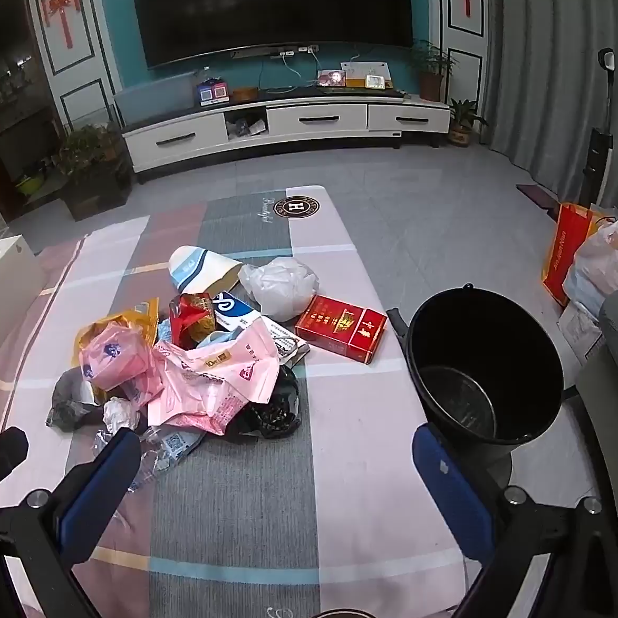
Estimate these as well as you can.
how far away is the black round bin at column 484, row 365 from the white plastic bag at column 285, row 284
Give it in centimeters. -> 35.7 centimetres
5 centimetres wide hole, the white plastic bag at column 285, row 284 pass or not -> nope
The black round bin at column 484, row 365 or the white plastic bag at column 285, row 284, which one's closer? -> the white plastic bag
